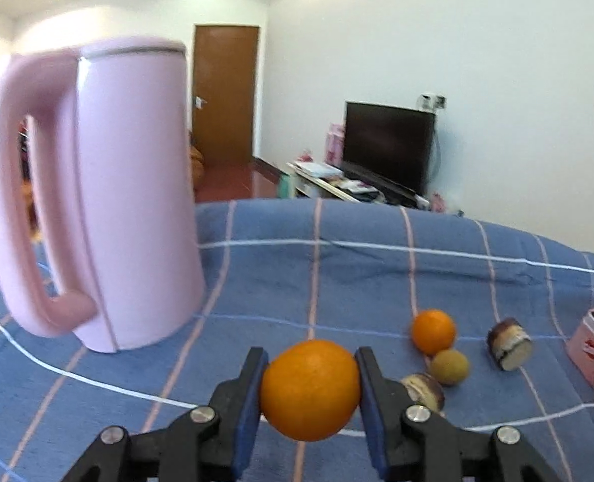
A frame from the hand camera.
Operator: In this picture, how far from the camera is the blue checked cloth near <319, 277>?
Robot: That's 11.0 inches.
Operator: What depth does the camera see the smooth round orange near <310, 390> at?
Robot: Approximately 3.4 inches.
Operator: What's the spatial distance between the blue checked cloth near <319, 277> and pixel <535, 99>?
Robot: They're about 53.3 inches apart.
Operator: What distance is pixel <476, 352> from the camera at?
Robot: The camera is 8.2 inches from pixel <476, 352>.
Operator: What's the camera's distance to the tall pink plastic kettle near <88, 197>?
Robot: About 5.9 inches from the camera.
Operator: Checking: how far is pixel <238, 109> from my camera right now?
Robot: It's roughly 154.9 inches from the lens.
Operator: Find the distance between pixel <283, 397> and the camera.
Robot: I'd estimate 3.4 inches.
